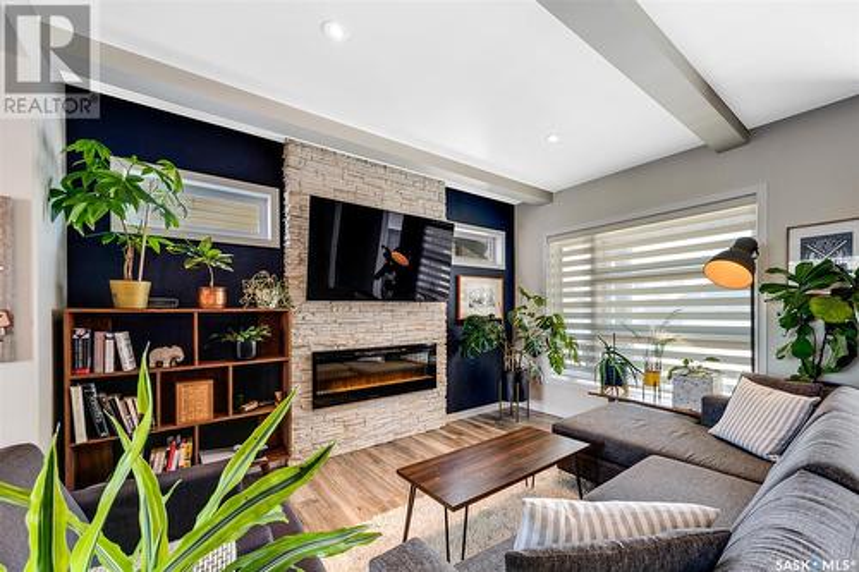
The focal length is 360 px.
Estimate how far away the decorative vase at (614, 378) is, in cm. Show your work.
Edges: (615, 366), (615, 395)
Real size ≈ 27.9 cm
Apparent size = 395 - 366 = 29 px
Depth = focal length × real size / apparent size = 360 × 27.9 / 29 = 346.3 cm
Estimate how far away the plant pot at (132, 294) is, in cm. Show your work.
Edges: (109, 287), (151, 287)
Real size ≈ 25.3 cm
Apparent size = 151 - 109 = 42 px
Depth = focal length × real size / apparent size = 360 × 25.3 / 42 = 216.9 cm
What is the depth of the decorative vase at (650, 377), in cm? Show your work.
Edges: (653, 358), (652, 401)
Real size ≈ 38.8 cm
Apparent size = √((653 - 652)² + (401 - 358)²) = 43 px
Depth = focal length × real size / apparent size = 360 × 38.8 / 43 = 324.8 cm
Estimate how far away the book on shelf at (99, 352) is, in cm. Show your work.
Edges: (100, 331), (98, 373)
Real size ≈ 25.2 cm
Apparent size = √((100 - 98)² + (373 - 331)²) = 42 px
Depth = focal length × real size / apparent size = 360 × 25.2 / 42 = 216.0 cm
